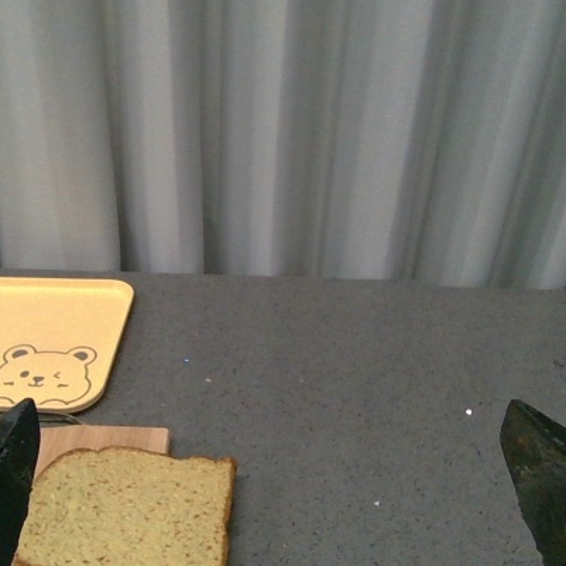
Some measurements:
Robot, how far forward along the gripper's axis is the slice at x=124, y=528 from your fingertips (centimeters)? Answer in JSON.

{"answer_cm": 16.6}

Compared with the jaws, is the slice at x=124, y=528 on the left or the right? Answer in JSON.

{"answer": "left"}

